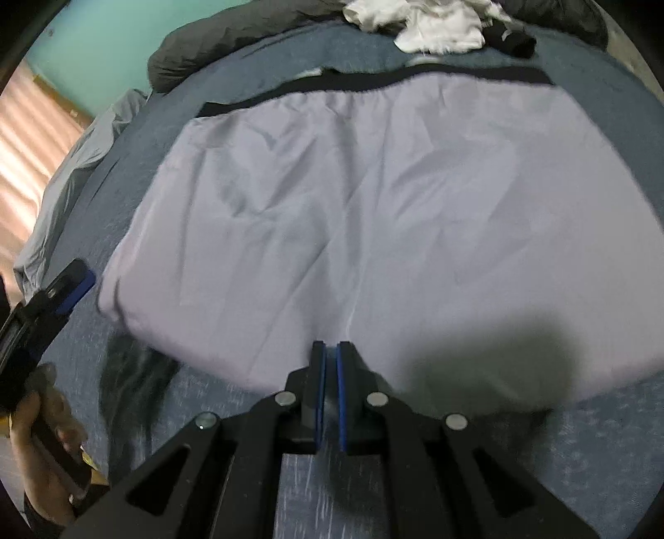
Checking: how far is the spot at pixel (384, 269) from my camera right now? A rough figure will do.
143 mm.

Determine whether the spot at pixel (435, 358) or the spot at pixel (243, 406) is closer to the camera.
The spot at pixel (435, 358).

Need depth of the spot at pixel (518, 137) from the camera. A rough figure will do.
141 mm.

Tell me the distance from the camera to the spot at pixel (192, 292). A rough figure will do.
166 mm.

